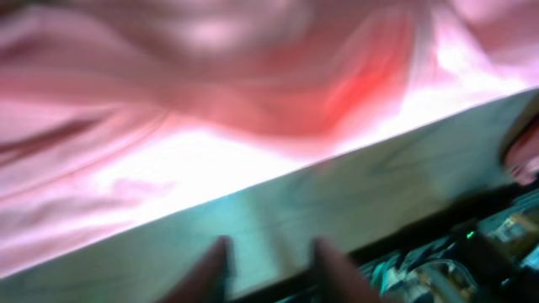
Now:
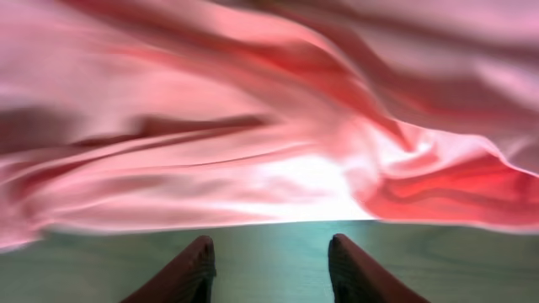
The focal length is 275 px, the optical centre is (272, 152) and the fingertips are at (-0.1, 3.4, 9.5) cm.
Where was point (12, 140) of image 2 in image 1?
out of view
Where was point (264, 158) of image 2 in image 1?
[97, 165]
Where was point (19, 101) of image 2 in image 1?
out of view
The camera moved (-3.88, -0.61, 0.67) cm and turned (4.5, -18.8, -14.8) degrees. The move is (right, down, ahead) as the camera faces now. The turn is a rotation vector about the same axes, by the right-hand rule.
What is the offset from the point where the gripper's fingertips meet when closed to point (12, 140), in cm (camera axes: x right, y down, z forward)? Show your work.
Same point in image 1: out of view, so can't triangulate
Depth by eye: about 17.3 cm
Right of the camera: about -16.7 cm
Down from the camera: about -0.7 cm
From the fingertips = (right, down, depth) - fingertips = (-16.7, -0.7, 17.3) - (-0.1, 3.4, 9.5) = (-16.6, -4.1, 7.8) cm
Would closing now pinch that exact spot? no
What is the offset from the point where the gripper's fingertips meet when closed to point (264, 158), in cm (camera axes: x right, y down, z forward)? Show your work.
Same point in image 1: (97, 165)
Lens distortion: small
With the camera's turn undone = (97, 165) rotated by (-4.5, 18.8, 14.8) degrees = (204, 155)
Shift in x = 204 - 264 = -60 px
Pixels from centre = 204 - 272 = -68 px
Depth = (focal length * move right - pixels from centre * move ahead) / shift = (275 * (-3.88) - (-68) * 0.67) / (-60) = (-1067 - (-45.56)) / (-60) = -1021.44 / (-60) = 17.0 cm
Right of the camera = (x - centre x) * depth / focal length = (264 - 272) * 17.0 / 275 = -0.5 cm
Down from the camera = (y - centre y) * depth / focal length = (158 - 152) * 17.0 / 275 = 0.4 cm
From the fingertips = (right, down, depth) - fingertips = (-0.5, 0.4, 17.0) - (-0.1, 3.4, 9.5) = (-0.4, -3.0, 7.5) cm
Would closing now pinch that exact spot? no
